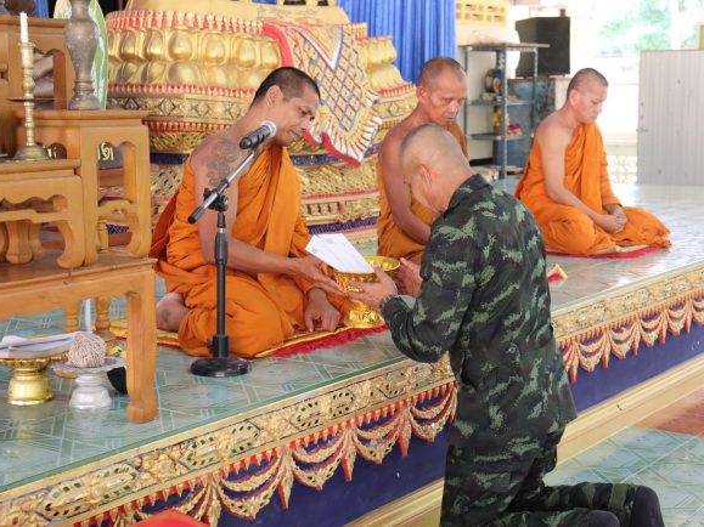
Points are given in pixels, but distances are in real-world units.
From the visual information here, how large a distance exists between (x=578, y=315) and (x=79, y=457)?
2.23m

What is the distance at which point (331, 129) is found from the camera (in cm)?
583

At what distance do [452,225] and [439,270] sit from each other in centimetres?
11

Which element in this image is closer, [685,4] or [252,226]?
[252,226]

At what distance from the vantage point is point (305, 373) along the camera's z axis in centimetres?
305

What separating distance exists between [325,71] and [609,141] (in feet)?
22.9

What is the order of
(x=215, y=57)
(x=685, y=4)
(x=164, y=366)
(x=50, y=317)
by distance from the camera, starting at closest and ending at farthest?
(x=164, y=366) → (x=50, y=317) → (x=215, y=57) → (x=685, y=4)

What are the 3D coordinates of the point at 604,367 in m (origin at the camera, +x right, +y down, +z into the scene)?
(1.02, 0.42, 4.16)

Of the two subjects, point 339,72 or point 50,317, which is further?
point 339,72

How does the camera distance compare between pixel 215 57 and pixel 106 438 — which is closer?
pixel 106 438

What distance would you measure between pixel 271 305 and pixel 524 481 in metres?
1.08

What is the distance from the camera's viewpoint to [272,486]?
2.68m

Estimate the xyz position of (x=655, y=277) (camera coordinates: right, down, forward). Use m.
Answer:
(1.35, 0.06, 4.58)

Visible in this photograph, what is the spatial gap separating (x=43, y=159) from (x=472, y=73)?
8.65 metres

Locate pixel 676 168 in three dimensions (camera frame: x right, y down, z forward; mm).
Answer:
(3104, -913, 9820)

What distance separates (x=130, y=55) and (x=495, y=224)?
3.45 meters

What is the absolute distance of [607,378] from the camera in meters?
4.20

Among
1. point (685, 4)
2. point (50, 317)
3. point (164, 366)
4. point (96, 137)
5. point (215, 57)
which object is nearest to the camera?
point (96, 137)

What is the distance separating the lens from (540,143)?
5.39m

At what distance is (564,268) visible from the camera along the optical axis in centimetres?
482

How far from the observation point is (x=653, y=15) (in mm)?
12496

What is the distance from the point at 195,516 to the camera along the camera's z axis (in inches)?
97.8

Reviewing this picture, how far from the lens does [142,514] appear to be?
2369 mm
